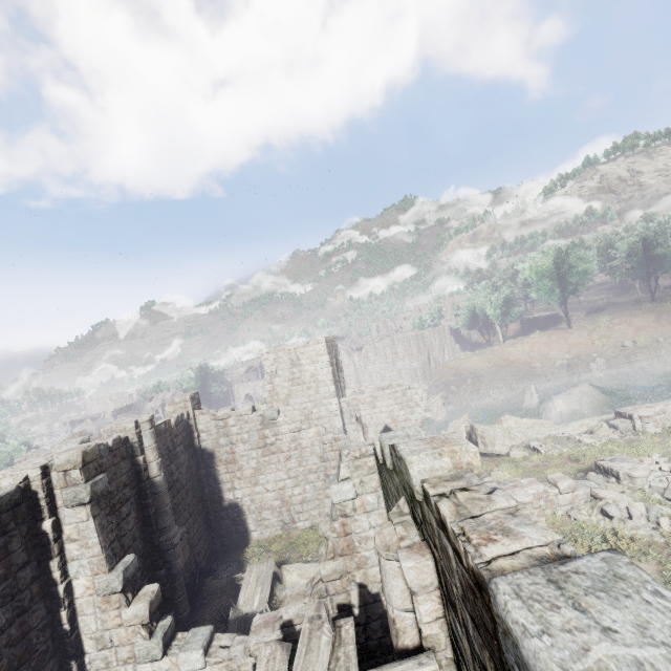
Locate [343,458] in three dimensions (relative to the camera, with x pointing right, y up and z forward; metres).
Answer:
(0.21, -3.29, 8.96)

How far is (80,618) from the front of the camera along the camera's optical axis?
28.6 feet

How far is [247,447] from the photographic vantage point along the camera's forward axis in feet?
59.1

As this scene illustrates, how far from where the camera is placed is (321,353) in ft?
74.6

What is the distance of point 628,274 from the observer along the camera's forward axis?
1820 inches

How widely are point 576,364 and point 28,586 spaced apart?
51.0 m

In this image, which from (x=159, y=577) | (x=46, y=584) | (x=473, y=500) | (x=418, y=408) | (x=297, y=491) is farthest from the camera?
(x=418, y=408)

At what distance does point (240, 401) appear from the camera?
232 feet

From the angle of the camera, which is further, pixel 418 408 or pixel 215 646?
pixel 418 408

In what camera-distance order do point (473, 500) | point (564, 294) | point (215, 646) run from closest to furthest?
1. point (473, 500)
2. point (215, 646)
3. point (564, 294)

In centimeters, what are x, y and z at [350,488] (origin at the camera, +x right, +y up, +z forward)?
(40, -405, 890)

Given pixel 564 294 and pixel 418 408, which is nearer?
pixel 418 408

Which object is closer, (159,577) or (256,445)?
(159,577)

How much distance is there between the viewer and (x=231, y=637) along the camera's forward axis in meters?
9.33

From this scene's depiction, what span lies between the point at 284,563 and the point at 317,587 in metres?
7.65

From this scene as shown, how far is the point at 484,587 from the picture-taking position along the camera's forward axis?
214 centimetres

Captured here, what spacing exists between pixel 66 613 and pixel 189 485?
8.03m

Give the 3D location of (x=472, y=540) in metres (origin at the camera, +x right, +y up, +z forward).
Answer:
(1.00, -1.50, 2.45)

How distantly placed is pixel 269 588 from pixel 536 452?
50.6 ft

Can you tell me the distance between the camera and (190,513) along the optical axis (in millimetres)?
16047

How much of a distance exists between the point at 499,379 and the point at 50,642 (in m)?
46.6

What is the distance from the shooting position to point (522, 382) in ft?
139

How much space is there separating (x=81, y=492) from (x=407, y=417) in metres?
18.6
